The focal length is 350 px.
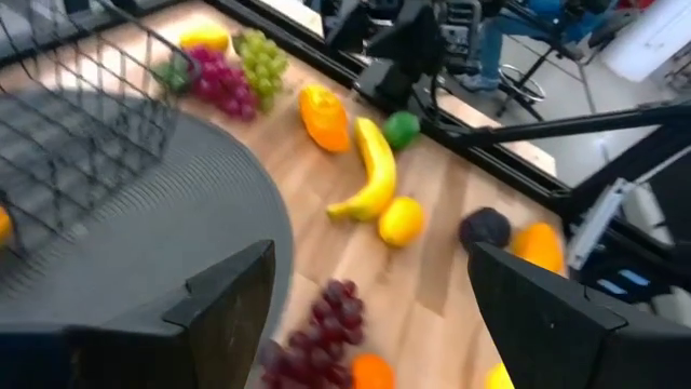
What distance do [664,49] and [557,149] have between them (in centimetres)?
302.6

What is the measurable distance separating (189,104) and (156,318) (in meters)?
0.426

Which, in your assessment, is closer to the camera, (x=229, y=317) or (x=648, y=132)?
(x=229, y=317)

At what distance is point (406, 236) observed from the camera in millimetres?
401

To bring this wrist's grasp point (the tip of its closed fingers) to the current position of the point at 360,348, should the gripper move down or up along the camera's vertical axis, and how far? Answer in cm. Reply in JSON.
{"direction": "down", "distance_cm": 12.4}

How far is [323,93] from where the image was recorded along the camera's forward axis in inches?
18.62

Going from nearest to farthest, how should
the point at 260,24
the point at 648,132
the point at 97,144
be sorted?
the point at 97,144 < the point at 648,132 < the point at 260,24

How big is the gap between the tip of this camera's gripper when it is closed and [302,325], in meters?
0.240

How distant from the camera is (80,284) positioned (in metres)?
0.275

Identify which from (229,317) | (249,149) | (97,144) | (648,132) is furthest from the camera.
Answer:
(648,132)

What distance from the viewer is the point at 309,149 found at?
464mm

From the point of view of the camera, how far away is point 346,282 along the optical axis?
0.349 meters

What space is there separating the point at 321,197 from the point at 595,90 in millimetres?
4361

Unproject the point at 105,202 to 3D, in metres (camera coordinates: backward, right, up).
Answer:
(-0.320, -0.224, -0.005)

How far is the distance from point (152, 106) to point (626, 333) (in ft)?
1.509

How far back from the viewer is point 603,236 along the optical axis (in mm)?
602

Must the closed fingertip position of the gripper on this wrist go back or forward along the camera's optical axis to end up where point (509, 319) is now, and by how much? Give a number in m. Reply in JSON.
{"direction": "back", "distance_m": 0.024}

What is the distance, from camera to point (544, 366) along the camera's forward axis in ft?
0.242

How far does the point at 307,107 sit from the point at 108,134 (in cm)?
22.9

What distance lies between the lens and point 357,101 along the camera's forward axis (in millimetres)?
572

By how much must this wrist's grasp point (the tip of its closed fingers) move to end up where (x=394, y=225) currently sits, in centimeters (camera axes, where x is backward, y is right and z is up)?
(-29.0, 4.3, -1.2)

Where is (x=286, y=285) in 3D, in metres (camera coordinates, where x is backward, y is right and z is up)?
(-0.339, -0.059, -0.085)

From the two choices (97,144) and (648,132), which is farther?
(648,132)

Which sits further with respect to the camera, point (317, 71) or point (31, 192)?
point (317, 71)

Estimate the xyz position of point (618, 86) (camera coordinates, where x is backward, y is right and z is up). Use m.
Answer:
(-4.079, 3.189, 1.305)

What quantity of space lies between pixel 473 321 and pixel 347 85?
0.403 meters

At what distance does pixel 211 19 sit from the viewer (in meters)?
0.552
